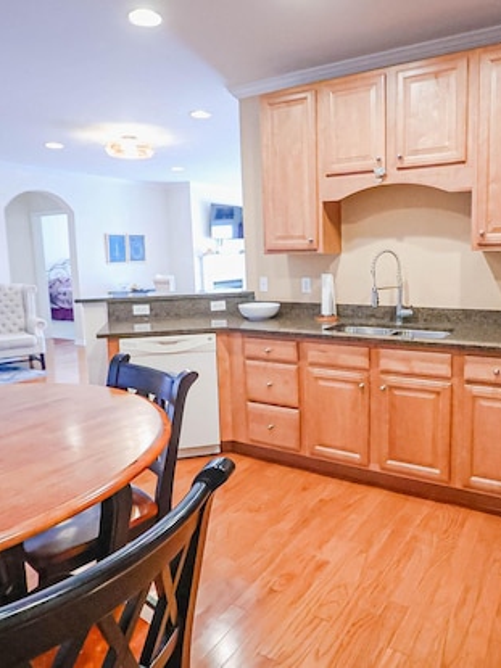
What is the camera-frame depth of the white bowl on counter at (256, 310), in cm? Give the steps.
Edge pixels: (238, 309), (279, 309)
Physical span across the line of sight ≈ 29.2 cm
Apparent span = 279 - 238 = 41 px
Focal length ≈ 530 px
Depth = focal length · physical span / apparent span = 530 · 29.2 / 41 = 377.5 cm
